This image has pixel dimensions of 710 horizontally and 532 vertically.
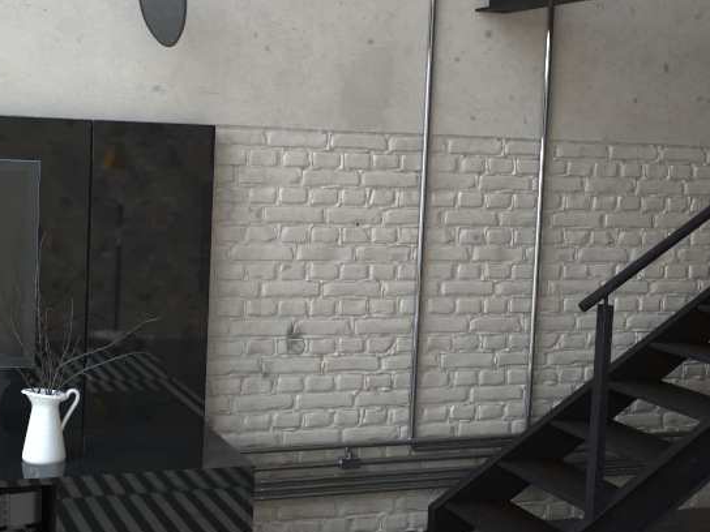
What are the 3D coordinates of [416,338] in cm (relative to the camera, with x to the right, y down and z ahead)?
(26, 31, 498)

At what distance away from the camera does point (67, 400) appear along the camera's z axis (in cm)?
431

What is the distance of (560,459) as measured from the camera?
16.6 feet

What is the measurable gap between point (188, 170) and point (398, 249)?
1.02 meters

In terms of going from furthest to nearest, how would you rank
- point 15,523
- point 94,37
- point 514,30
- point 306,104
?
point 514,30
point 306,104
point 94,37
point 15,523

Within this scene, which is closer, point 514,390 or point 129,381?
point 129,381

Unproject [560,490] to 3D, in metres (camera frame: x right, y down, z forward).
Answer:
(0.79, 0.87, 4.60)

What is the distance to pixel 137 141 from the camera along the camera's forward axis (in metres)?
4.31

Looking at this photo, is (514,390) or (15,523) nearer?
(15,523)

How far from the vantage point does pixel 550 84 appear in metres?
5.09

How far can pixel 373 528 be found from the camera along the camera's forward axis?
5.03 metres

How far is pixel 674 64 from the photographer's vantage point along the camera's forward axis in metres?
5.39

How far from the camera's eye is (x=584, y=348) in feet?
17.6

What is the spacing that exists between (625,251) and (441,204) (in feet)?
3.21

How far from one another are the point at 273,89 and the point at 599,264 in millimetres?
1762

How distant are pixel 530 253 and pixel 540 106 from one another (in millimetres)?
649

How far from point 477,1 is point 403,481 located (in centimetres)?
207

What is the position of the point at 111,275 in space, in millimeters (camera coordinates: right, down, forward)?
(-923, 38, 4329)

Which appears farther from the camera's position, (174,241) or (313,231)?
(313,231)

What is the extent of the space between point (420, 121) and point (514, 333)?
105 centimetres

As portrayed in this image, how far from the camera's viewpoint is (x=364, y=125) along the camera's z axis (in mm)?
4789

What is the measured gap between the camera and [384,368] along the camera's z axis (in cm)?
496

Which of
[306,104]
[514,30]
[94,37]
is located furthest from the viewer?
[514,30]
